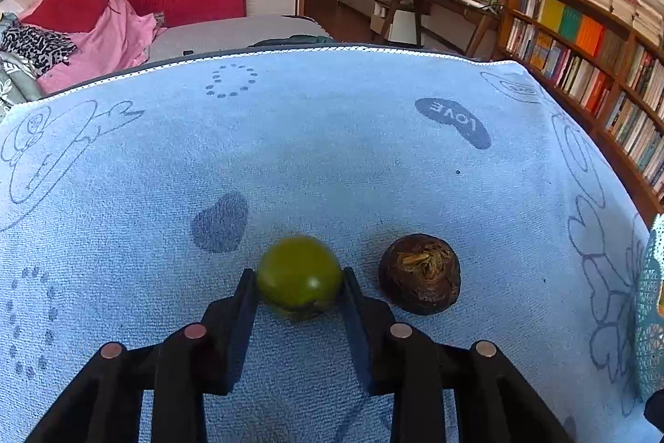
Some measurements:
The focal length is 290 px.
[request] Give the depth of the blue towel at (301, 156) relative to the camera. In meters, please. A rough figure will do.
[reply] The blue towel at (301, 156) has a depth from the camera of 0.18 m.
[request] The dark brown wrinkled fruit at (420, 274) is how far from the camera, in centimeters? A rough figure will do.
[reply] From the lens, the dark brown wrinkled fruit at (420, 274) is about 11 cm away.
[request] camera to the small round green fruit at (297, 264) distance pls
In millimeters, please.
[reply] The range from the camera to the small round green fruit at (297, 264) is 106 mm.
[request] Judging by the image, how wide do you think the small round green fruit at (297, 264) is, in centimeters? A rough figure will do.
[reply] The real width of the small round green fruit at (297, 264) is roughly 3 cm.
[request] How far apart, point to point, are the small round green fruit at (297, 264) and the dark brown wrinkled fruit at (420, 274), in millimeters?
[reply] The distance from the small round green fruit at (297, 264) to the dark brown wrinkled fruit at (420, 274) is 53 mm.
